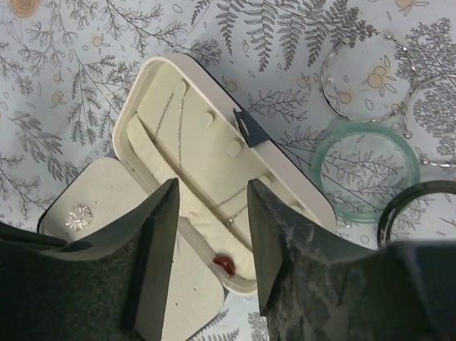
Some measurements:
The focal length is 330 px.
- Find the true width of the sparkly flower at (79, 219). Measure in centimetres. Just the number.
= 2.2
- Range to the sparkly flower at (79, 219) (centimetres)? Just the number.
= 26.6
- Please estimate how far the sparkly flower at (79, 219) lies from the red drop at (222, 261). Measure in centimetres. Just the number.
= 12.1
